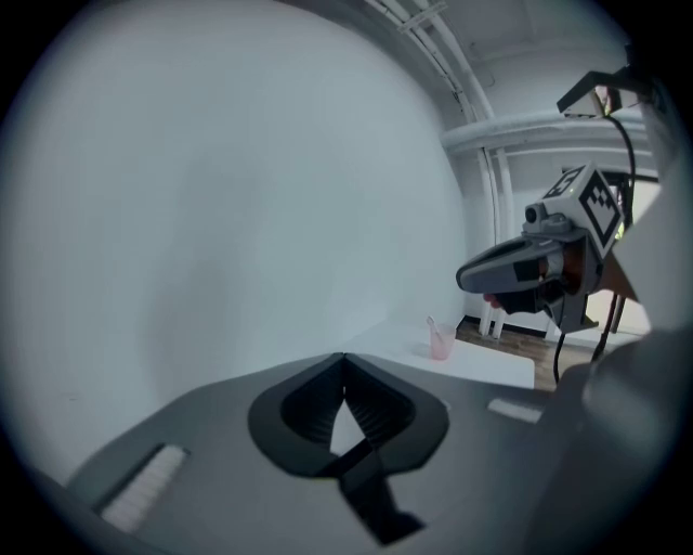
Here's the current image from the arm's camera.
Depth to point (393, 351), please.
Estimated at 47.9 centimetres.
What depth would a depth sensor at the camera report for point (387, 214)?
It's roughly 63.0 centimetres from the lens.
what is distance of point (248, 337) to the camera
35.0 centimetres from the camera.
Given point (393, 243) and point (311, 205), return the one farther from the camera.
point (393, 243)
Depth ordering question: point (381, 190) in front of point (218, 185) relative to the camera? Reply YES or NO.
NO
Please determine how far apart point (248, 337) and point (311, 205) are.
About 38.2 centimetres apart.
